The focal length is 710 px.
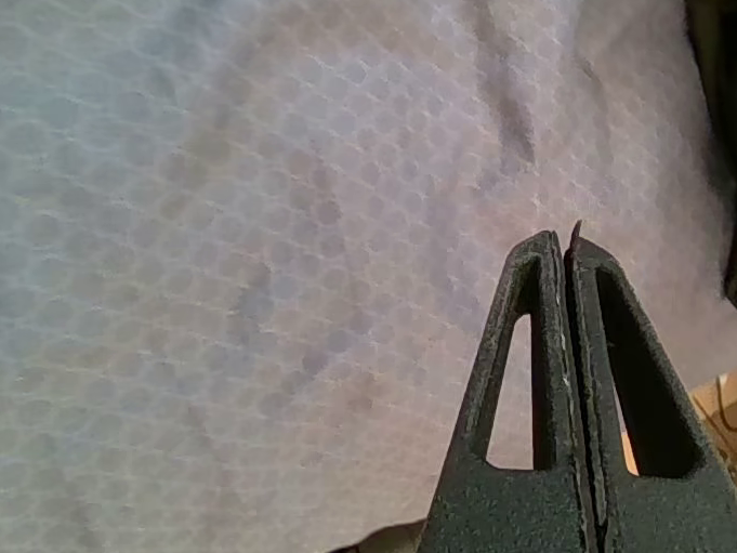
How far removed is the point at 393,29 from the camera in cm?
19.5

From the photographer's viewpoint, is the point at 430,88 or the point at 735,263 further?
the point at 735,263

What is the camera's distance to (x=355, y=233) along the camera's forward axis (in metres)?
0.20

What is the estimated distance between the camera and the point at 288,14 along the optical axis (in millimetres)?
181

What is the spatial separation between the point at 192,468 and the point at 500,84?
143mm

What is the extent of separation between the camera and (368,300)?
0.690ft

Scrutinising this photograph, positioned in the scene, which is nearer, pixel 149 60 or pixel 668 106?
pixel 149 60

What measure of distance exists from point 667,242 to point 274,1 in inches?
6.91

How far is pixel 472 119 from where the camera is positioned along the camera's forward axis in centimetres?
21.2

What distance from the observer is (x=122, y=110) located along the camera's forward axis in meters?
0.17

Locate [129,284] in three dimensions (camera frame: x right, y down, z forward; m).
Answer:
(-0.055, 0.002, 0.180)

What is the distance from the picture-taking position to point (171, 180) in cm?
17.8

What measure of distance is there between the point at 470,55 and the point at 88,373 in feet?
0.44

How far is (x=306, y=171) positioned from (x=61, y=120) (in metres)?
0.06

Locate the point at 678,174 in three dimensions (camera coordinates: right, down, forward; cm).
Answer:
(12.2, -4.1, 26.1)

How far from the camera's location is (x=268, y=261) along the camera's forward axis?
7.66 inches

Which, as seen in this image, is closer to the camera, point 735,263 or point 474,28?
point 474,28

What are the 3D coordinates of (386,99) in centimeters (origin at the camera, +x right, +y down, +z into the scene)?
(0.6, -4.9, 19.8)

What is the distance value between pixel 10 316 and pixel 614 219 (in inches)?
7.35

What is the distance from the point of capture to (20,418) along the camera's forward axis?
17.9 cm

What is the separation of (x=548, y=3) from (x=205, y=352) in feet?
0.48
